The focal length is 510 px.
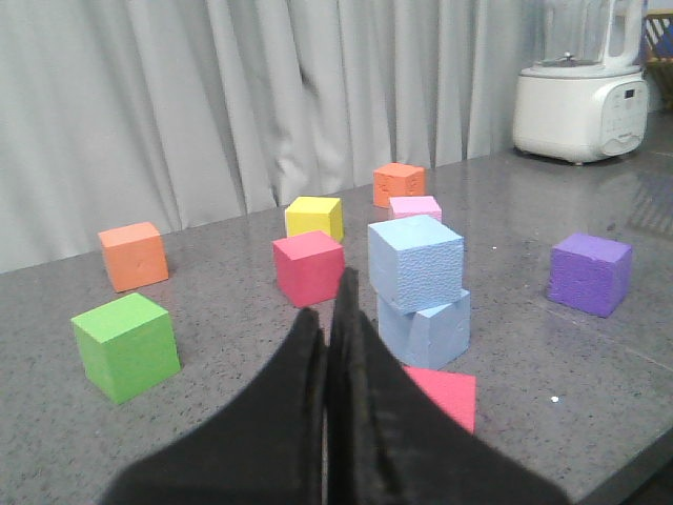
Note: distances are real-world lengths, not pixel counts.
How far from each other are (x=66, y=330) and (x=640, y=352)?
561 millimetres

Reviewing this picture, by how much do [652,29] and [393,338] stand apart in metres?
1.382

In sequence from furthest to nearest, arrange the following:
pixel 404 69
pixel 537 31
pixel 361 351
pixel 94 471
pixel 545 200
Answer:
pixel 537 31 → pixel 404 69 → pixel 545 200 → pixel 94 471 → pixel 361 351

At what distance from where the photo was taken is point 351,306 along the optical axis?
0.363 ft

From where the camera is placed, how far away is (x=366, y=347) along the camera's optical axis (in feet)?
0.321

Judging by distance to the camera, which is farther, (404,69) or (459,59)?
(459,59)

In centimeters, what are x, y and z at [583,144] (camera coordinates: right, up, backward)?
(45.8, 15.8, -96.9)

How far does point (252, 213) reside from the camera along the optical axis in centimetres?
86.1

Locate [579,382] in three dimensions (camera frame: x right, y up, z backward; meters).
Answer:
(0.199, -0.126, -0.427)

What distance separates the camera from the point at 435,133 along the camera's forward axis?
104.0 centimetres

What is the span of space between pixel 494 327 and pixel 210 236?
1.463 feet

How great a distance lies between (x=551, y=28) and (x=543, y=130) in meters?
0.268

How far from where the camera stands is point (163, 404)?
43.1cm

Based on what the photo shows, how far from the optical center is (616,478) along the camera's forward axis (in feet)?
1.138

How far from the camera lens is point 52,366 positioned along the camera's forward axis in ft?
1.605

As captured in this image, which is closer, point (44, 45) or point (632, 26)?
point (44, 45)

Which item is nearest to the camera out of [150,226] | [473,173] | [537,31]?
[150,226]

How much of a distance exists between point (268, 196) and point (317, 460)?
803mm

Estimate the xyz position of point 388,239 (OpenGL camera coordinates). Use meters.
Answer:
(0.042, -0.008, -0.424)

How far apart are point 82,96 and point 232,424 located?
28.62 inches

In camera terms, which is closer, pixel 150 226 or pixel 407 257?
pixel 407 257

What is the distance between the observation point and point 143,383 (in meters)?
0.446

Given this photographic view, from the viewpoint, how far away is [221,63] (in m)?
0.759
